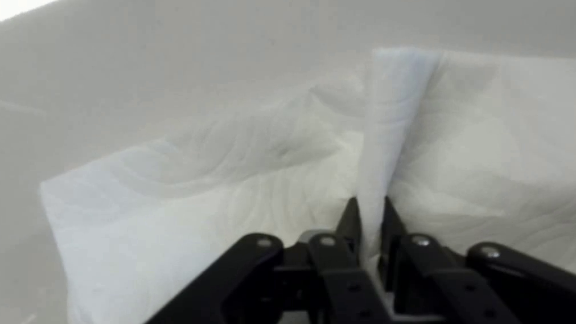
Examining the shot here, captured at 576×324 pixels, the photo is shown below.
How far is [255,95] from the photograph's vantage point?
0.578 ft

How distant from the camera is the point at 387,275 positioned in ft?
0.449

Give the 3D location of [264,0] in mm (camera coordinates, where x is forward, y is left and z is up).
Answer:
(177, 10, 67)

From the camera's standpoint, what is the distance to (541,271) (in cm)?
10.8

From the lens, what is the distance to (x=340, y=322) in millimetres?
82

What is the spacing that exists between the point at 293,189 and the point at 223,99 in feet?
0.157

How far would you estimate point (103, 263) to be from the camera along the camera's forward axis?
16.8 cm

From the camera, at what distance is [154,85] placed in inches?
6.93

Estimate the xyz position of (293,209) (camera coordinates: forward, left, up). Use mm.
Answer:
(170, -2, -19)

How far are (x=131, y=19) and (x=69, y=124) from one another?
51mm

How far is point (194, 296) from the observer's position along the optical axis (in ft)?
0.318

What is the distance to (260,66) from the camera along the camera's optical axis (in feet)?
0.579

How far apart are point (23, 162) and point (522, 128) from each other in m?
0.205

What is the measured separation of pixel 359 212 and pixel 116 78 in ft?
0.374

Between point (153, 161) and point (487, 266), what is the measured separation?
5.04 inches

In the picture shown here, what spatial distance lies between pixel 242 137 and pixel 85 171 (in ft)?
0.220

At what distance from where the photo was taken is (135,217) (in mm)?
174

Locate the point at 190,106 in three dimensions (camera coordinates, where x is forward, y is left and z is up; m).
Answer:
(0.176, 0.041, 0.023)
